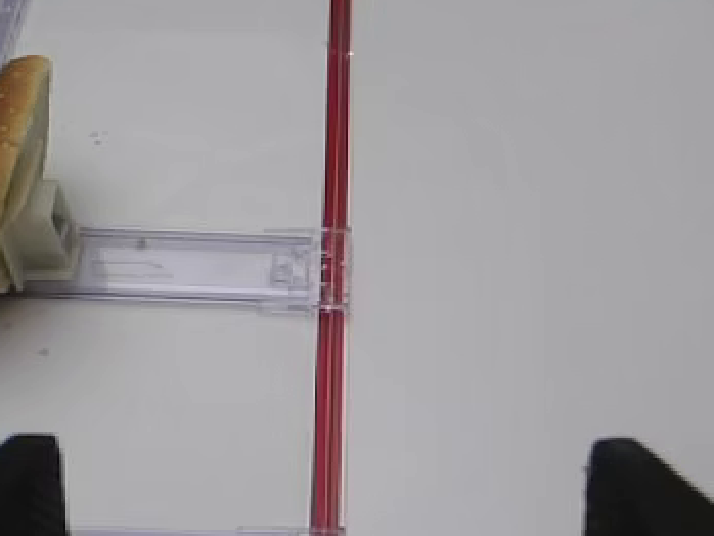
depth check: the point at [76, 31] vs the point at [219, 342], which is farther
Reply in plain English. The point at [76, 31] is farther.
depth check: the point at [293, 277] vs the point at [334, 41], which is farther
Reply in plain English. The point at [334, 41] is farther.
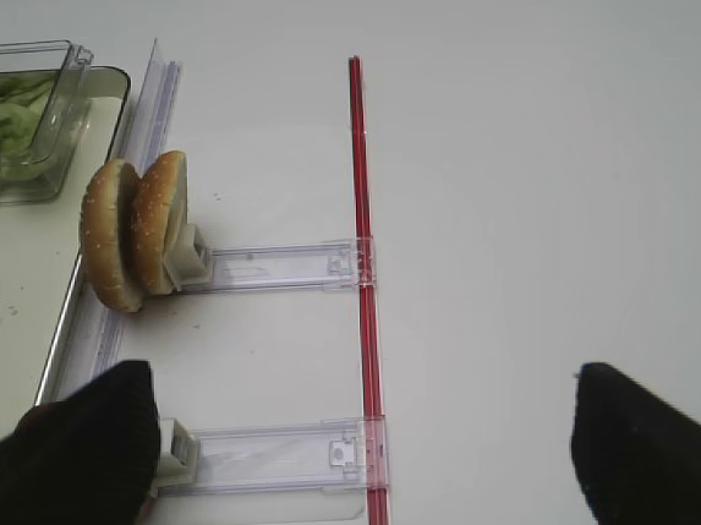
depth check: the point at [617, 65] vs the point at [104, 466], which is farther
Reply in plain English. The point at [617, 65] is farther.
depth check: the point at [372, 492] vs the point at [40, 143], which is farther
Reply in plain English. The point at [40, 143] is farther.
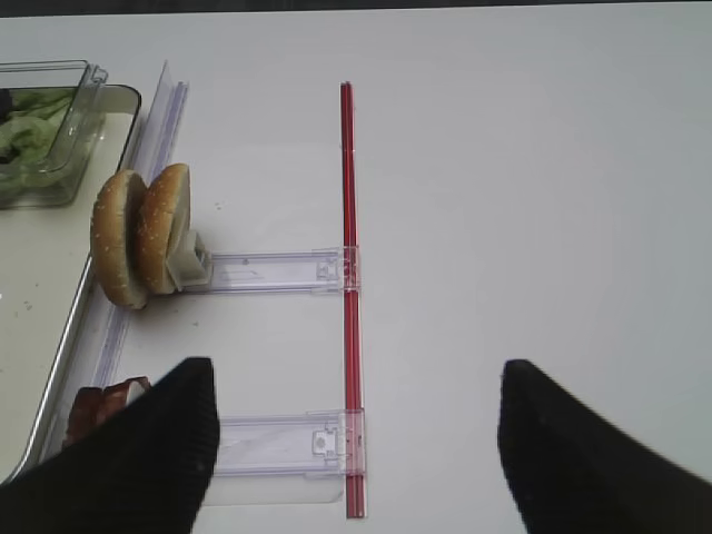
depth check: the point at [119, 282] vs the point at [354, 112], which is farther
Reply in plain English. The point at [354, 112] is farther.
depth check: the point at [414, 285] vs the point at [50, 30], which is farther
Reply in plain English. The point at [50, 30] is farther.
